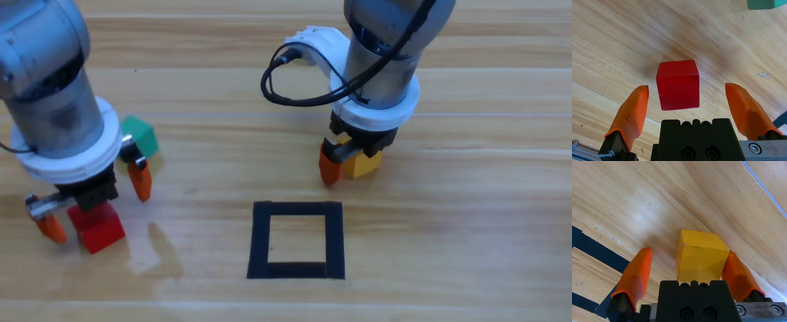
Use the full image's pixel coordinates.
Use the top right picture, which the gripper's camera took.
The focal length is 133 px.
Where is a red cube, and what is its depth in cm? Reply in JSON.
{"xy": [677, 84], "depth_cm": 12.3}
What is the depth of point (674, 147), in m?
0.064
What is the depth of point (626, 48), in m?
0.148
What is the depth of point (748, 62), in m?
0.159
